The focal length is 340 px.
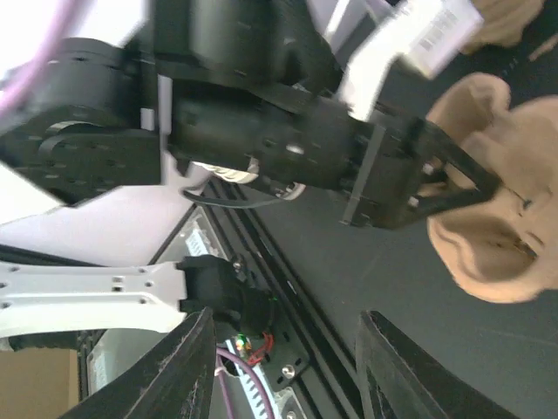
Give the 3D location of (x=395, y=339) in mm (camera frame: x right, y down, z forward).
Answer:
(26, 27, 72)

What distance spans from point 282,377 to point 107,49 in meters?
0.390

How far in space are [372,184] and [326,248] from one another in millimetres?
274

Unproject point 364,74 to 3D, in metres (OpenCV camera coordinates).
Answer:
(0.048, -0.074, 0.185)

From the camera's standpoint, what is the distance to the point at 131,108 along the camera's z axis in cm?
18.1

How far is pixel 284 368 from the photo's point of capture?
417mm

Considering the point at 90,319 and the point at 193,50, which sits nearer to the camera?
the point at 193,50

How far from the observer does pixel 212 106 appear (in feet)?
0.618

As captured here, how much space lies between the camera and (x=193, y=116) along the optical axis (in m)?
0.188

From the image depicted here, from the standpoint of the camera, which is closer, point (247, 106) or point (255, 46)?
point (255, 46)

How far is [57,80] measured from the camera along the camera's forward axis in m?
0.168

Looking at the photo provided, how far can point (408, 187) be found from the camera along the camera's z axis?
0.634ft

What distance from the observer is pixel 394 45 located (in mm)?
175

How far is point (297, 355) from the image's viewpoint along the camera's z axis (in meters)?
0.412

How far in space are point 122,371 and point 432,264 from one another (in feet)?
2.074

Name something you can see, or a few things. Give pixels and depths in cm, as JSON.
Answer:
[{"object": "carrier", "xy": [493, 218], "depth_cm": 22.0}]

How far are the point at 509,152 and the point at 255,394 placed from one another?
15.78 inches

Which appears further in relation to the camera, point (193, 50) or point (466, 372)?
point (466, 372)
